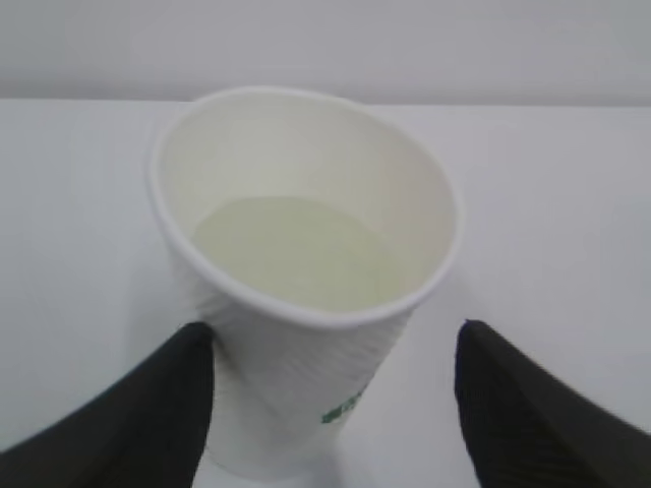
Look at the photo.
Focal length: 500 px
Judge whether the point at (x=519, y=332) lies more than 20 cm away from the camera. yes
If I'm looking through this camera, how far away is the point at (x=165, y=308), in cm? about 22.1 cm
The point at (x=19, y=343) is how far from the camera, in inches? about 7.8 in
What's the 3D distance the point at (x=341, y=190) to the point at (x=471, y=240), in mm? about 148 mm
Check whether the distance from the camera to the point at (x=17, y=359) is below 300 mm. yes
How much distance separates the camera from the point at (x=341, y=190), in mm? about 165 mm
